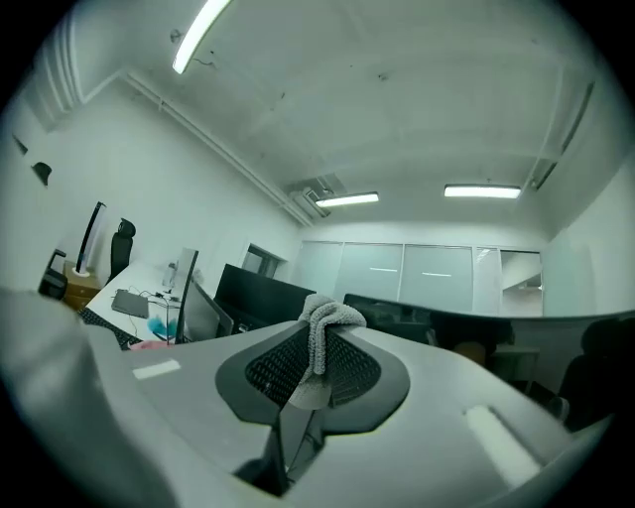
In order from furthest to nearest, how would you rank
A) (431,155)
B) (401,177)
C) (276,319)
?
(401,177) → (431,155) → (276,319)

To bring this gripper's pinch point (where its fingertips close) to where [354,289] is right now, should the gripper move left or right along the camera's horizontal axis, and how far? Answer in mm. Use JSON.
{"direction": "right", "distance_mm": 670}

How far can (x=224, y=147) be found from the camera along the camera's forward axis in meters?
1.822

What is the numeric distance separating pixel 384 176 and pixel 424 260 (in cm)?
176.7

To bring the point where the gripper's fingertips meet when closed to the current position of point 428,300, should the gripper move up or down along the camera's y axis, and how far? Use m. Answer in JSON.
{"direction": "down", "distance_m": 0.735}

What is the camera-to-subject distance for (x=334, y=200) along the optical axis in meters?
2.582

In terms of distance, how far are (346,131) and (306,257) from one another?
2.641 meters

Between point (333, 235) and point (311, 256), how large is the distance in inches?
27.71

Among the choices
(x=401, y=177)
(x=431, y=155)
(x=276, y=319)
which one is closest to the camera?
(x=276, y=319)

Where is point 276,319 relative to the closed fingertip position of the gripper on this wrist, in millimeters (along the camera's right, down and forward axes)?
(-198, 302, 577)

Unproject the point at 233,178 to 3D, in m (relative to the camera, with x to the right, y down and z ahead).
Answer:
(-1.594, -1.331, 2.467)

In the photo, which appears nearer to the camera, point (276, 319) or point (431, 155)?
point (276, 319)

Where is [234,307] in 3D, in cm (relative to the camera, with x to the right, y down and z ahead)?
(-47.0, 33.3, 75.1)

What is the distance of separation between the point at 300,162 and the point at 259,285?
2.773 meters

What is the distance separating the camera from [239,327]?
67.6cm

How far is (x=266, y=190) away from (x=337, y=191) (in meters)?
1.708

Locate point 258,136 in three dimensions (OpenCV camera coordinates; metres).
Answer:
(-1.080, -2.040, 2.247)

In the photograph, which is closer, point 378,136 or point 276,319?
point 276,319

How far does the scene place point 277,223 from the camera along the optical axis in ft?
11.153

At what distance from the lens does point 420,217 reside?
2.384m

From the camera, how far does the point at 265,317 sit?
0.697 m

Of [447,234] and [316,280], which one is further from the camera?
[316,280]

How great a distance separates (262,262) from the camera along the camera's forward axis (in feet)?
11.696

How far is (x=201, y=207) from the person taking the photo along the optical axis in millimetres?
2063

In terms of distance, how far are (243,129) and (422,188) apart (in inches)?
139.02

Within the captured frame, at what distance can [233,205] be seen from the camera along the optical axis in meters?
2.521

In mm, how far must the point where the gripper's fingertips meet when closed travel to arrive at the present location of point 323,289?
2917
